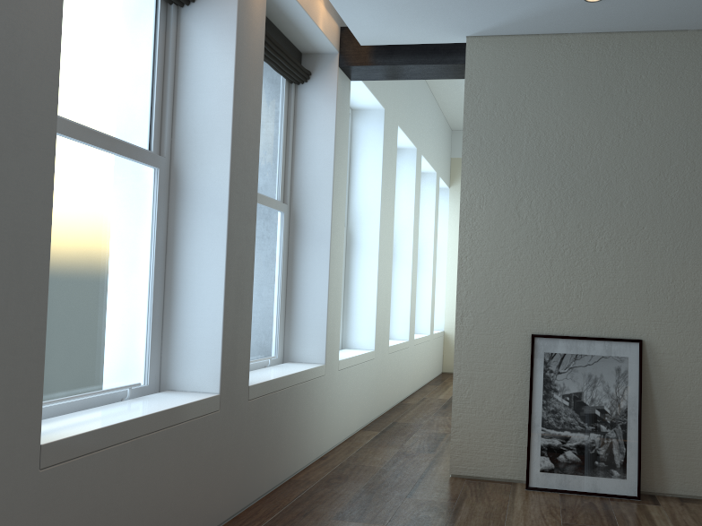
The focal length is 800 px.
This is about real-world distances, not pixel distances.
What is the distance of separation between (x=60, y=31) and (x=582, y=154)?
11.8ft

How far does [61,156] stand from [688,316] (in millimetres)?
3851

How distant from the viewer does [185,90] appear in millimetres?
4081

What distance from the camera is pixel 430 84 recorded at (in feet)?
33.7

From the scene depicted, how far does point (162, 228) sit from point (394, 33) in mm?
2365

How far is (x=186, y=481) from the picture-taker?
3611 millimetres

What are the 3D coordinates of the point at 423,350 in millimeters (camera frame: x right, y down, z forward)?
(982, 1188, 10702)

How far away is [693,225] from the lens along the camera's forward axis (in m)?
5.04

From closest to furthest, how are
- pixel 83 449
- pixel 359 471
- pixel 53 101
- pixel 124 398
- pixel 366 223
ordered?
1. pixel 53 101
2. pixel 83 449
3. pixel 124 398
4. pixel 359 471
5. pixel 366 223

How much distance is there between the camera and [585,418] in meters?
5.04

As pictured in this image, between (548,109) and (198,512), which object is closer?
(198,512)

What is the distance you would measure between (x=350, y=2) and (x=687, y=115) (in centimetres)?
227

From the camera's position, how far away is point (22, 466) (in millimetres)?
2466

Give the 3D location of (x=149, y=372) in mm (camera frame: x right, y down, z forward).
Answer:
(-991, 538, 3923)

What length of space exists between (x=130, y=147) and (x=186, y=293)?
78 centimetres

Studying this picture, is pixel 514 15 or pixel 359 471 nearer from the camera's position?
pixel 514 15

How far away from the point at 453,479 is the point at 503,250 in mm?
1564

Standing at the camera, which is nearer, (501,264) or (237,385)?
(237,385)

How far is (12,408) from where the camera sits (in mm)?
2409

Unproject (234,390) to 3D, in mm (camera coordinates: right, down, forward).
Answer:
(-605, 662, 4134)

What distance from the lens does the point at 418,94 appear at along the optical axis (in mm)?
9560

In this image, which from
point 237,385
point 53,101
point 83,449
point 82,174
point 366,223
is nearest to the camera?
point 53,101

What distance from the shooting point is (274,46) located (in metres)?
5.22
